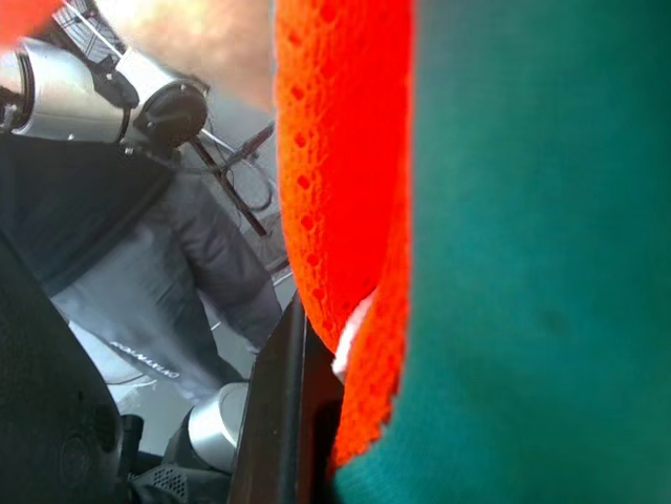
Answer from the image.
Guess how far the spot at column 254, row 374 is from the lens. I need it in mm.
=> About 75 mm.
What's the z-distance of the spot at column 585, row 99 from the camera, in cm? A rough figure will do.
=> About 5 cm.
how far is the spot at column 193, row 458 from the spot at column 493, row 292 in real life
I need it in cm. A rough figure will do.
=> About 39 cm.
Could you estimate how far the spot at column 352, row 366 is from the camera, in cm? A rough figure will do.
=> About 6 cm.
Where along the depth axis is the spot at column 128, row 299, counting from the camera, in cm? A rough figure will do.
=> About 66 cm.
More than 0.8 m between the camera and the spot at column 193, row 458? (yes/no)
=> No.
